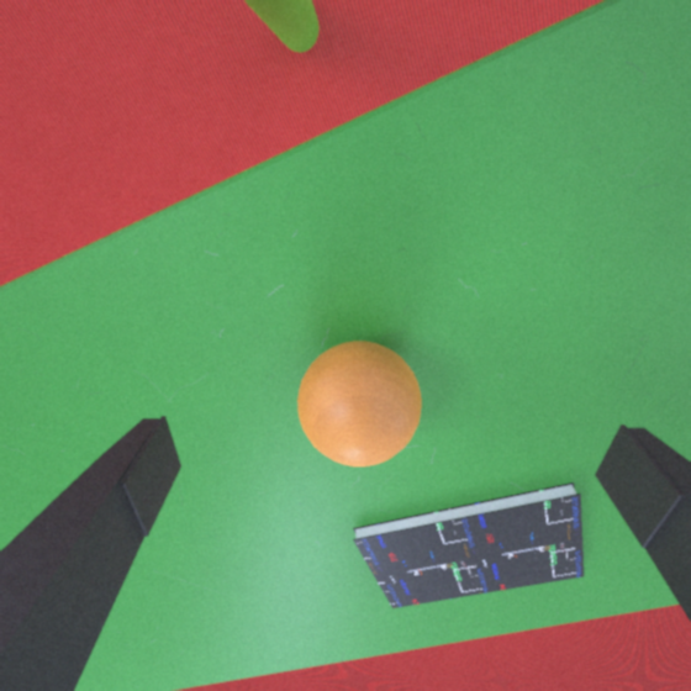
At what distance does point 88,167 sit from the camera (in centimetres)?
101.3

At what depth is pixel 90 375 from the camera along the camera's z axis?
24.2 centimetres

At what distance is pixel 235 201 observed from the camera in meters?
0.187

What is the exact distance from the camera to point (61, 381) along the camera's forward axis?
0.244 metres

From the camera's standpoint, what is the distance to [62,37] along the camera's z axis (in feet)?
2.861

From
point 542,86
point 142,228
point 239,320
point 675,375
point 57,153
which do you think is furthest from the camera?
point 57,153

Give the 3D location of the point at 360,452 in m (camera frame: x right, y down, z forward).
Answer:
(0.007, 0.051, 0.183)

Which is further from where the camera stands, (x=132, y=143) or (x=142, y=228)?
(x=132, y=143)

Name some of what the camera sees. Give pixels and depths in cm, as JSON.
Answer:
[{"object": "ball", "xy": [359, 404], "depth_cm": 17.6}, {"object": "book", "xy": [476, 547], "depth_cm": 32.1}]

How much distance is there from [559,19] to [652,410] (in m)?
1.012

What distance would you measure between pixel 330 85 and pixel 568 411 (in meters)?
0.958

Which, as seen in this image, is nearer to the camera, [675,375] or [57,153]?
[675,375]

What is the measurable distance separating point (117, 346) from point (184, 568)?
0.802 ft

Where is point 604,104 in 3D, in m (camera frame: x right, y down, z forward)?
(0.111, -0.104, 0.165)

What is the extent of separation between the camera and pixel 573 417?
0.260 metres

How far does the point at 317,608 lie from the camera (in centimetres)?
39.9

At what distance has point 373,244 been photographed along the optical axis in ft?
0.649

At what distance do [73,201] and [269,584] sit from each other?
115.1cm
